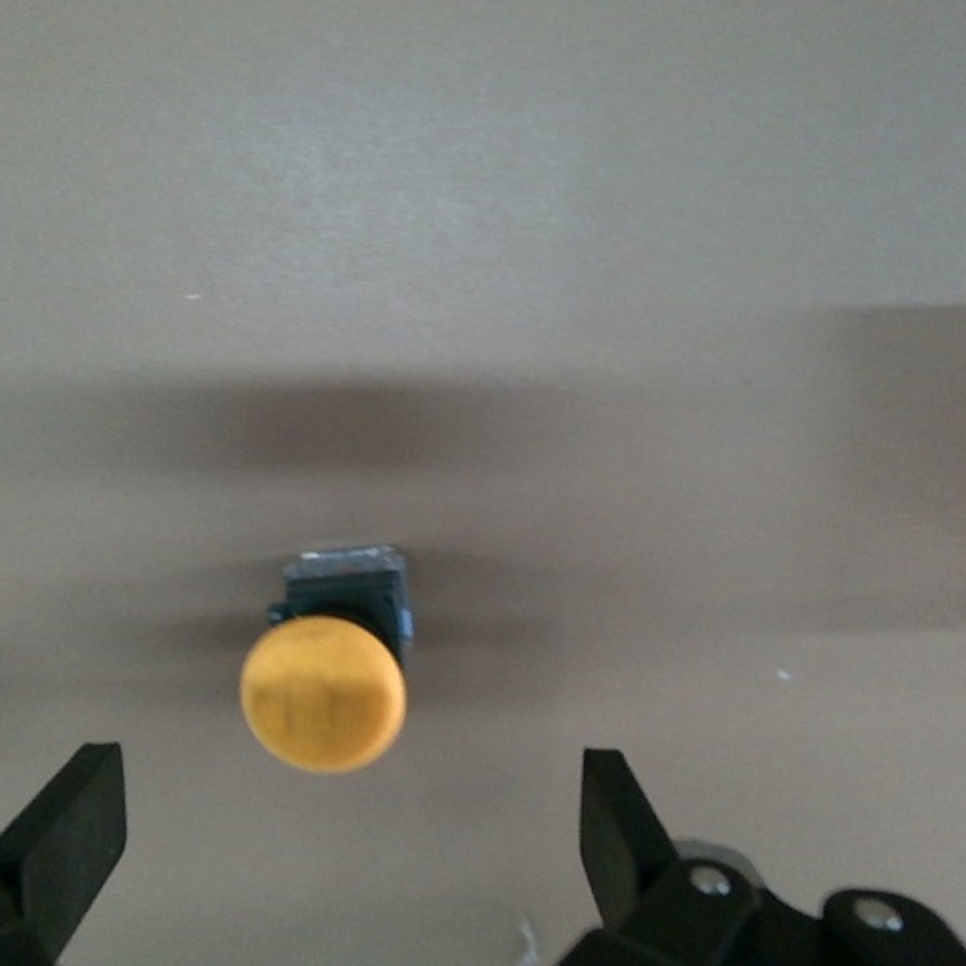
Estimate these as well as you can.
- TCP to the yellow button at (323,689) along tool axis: 0.8 in
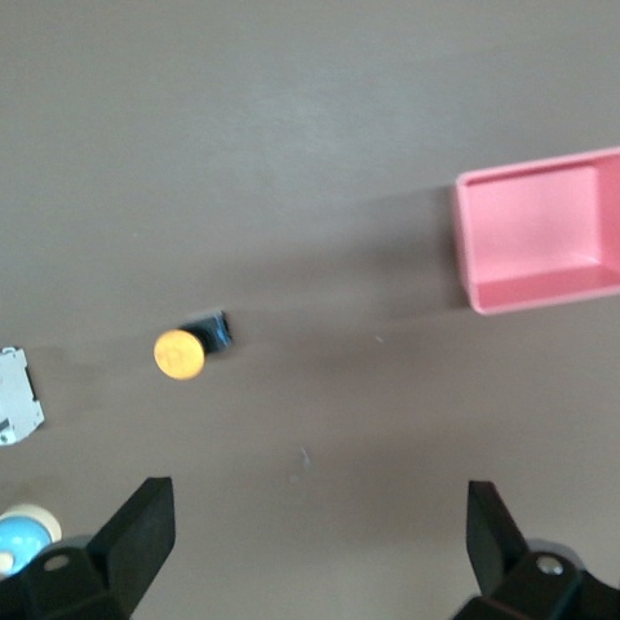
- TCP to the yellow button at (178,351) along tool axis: 8.9 in
